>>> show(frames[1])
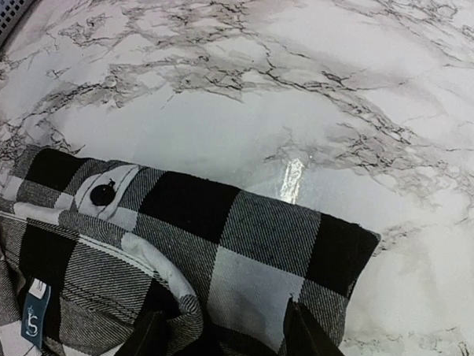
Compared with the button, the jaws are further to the right in the image.
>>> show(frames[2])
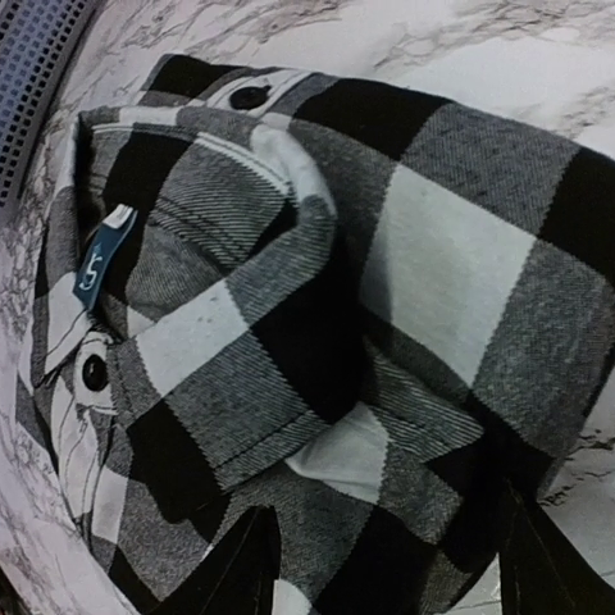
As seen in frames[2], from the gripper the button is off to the left.
